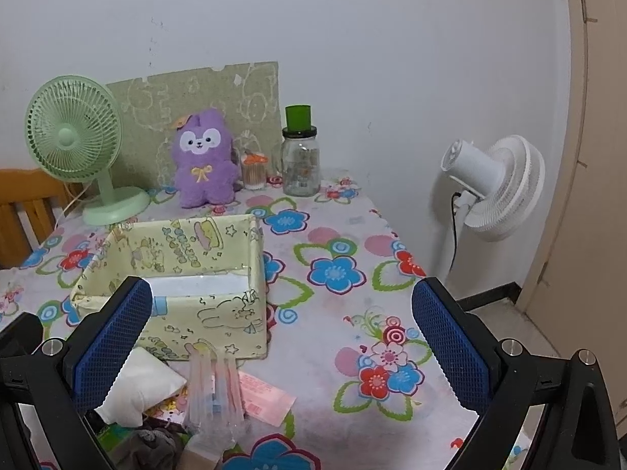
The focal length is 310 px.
Q: Hey, in this wrist-cam shot, is the pale yellow cartoon-print box at (177, 310) down or up from the folded white cloth at (139, 389)?
A: up
Q: Would the purple plush toy need to be nudged right or left to be horizontally centred in the image?
A: right
Q: Toward the purple plush toy in the image: is the folded white cloth at (139, 389) moved up or down?
A: up
Q: Right or left: which way would the folded white cloth at (139, 389) need to move to be horizontally centred in the frame?
A: right
Q: If the fingers spread to 200 millimetres, is the purple plush toy narrow enough for them? Yes or no?
A: yes
